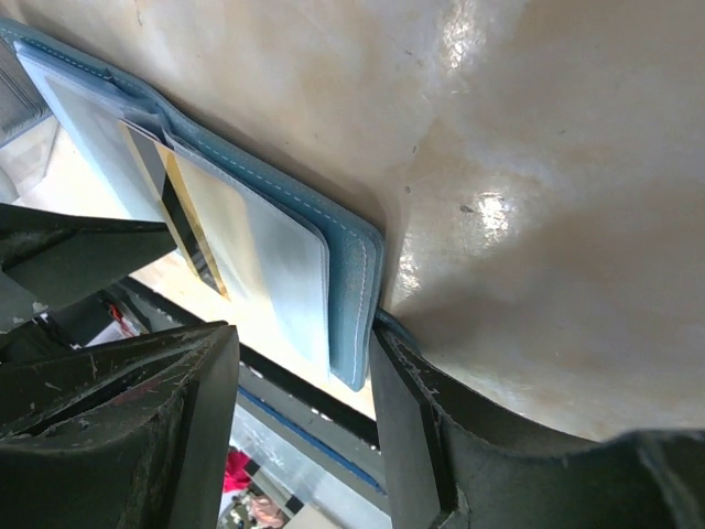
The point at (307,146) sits 0.107 m from the camera.
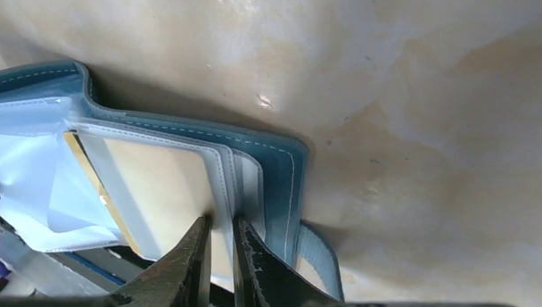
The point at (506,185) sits 0.092 m from the camera.
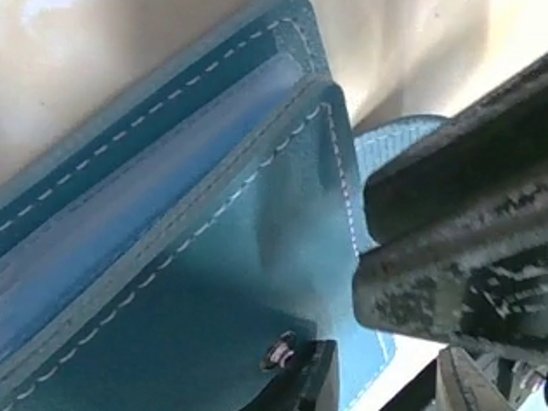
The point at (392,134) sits 0.141 m from the camera.
